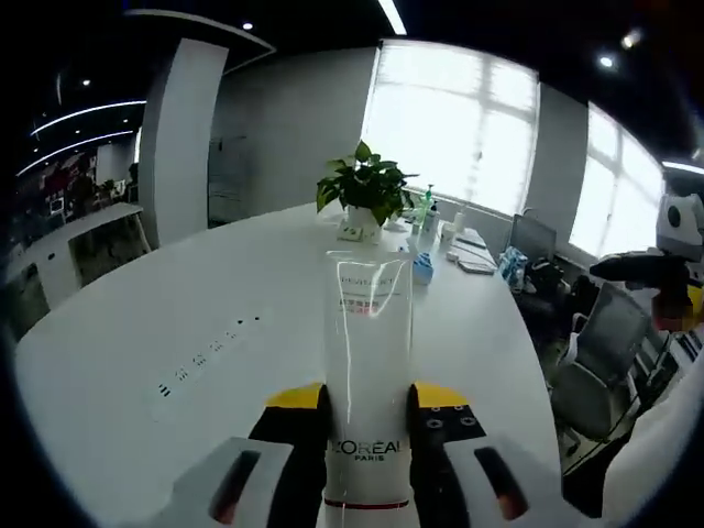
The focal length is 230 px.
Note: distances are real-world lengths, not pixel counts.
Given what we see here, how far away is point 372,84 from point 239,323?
8.035ft

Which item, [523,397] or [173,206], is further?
[173,206]

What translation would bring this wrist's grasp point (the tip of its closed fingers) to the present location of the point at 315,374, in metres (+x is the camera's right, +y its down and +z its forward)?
(-0.067, 0.090, 0.194)

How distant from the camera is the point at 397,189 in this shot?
0.83m

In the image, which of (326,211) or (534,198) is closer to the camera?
(326,211)

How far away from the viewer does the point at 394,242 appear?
958 mm

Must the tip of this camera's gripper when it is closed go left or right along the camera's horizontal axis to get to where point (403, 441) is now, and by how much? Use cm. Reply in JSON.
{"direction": "right", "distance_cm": 2.2}

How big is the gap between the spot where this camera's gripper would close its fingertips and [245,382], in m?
0.24

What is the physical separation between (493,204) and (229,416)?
7.802 feet

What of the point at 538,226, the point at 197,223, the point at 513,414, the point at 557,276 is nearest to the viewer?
the point at 513,414

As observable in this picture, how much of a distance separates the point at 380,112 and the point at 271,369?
2387mm

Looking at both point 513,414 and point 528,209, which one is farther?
point 528,209

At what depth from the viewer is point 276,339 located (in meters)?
0.37

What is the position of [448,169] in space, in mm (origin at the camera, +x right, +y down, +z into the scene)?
(811, -1032, 1917)

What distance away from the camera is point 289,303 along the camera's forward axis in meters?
0.47

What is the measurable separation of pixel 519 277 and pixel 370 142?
182.4 centimetres

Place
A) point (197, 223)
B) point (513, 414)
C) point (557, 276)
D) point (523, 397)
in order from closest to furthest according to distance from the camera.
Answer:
point (513, 414), point (523, 397), point (557, 276), point (197, 223)

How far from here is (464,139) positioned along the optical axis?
1739 mm

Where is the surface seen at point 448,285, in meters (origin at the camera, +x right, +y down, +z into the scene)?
(0.256, 0.019, 0.662)

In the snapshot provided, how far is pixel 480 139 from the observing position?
1.69 m

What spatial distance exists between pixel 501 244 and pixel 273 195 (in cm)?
253.8

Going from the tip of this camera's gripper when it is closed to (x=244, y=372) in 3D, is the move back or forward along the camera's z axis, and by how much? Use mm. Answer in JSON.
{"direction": "forward", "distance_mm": 169}

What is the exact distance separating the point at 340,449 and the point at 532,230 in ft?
6.23

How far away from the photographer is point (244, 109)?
2102 mm

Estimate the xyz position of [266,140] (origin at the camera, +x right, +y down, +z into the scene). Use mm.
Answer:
(-1130, -1639, 2216)

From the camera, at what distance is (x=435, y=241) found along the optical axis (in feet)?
3.54

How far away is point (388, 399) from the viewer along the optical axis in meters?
0.10
